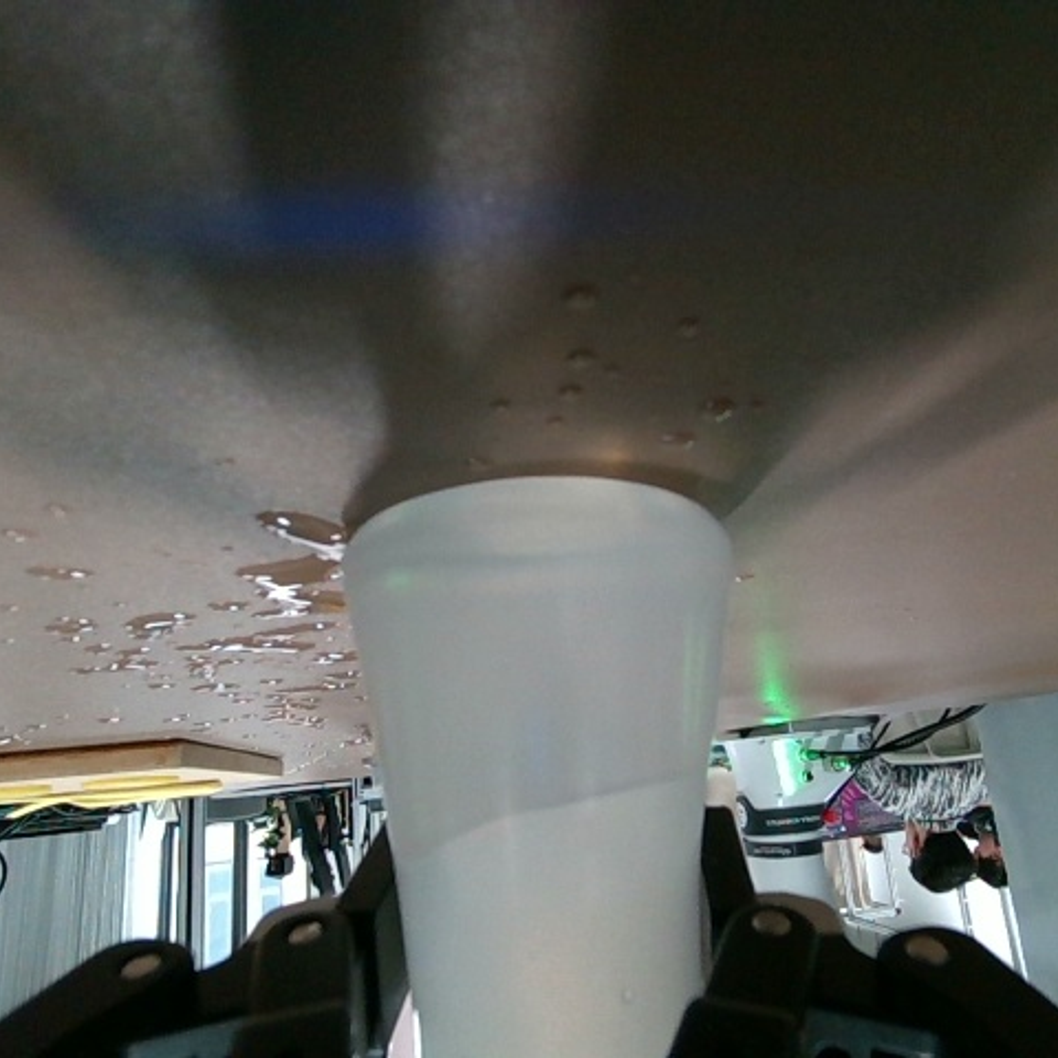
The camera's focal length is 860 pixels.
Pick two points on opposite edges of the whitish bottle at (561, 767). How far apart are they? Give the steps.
True span ≈ 5.0 cm
Endpoints: (380, 767), (704, 767)
Span in pixels = 704 − 380 = 324 px
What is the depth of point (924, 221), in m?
0.08
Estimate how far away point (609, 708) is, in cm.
12.2
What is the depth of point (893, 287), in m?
0.09
